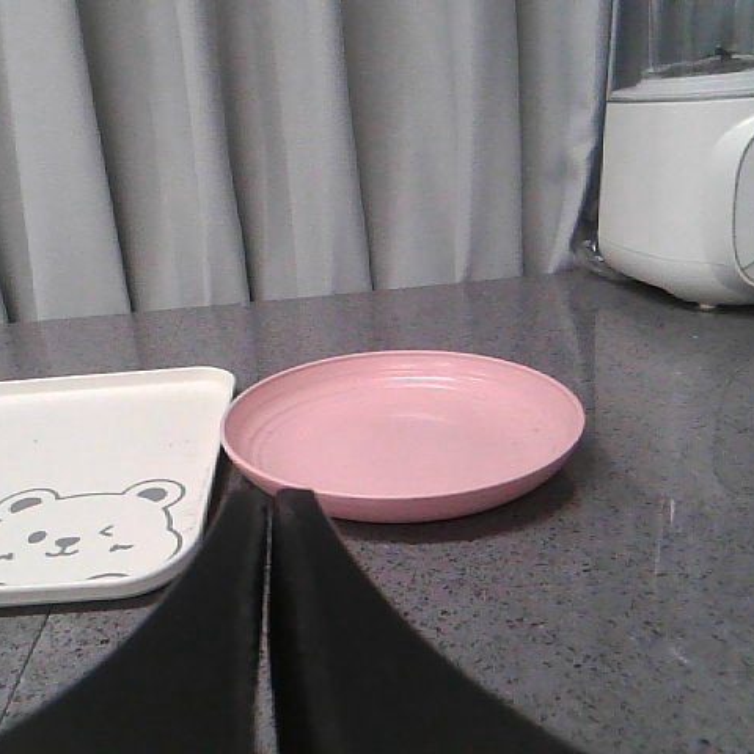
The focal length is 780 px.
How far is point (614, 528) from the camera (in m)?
0.359
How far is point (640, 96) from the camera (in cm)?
64.5
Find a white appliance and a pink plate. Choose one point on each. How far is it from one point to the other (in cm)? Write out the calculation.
White appliance: at (696, 175), depth: about 59.3 cm
Pink plate: at (406, 432), depth: about 45.8 cm
Offset across the image: about 30.2 cm
Depth offset = 59.3 - 45.8 = 13.5 cm
Total distance = sqrt(offset across the image^2 + depth offset^2) = sqrt(30.2^2 + 13.5^2) = 33.1 cm
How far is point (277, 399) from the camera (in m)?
0.497
